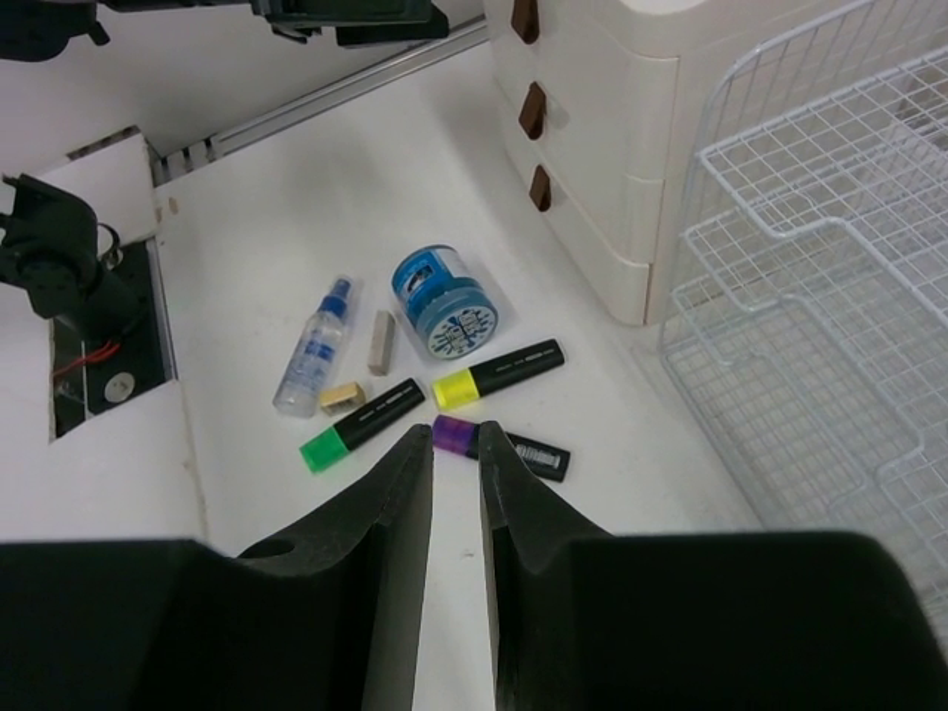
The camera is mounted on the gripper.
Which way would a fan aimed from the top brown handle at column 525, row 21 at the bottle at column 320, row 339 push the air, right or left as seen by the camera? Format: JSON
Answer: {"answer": "left"}
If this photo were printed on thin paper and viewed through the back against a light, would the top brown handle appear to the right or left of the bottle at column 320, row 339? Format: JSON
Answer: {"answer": "left"}
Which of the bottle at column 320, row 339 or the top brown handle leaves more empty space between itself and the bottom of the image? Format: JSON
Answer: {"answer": "the top brown handle"}
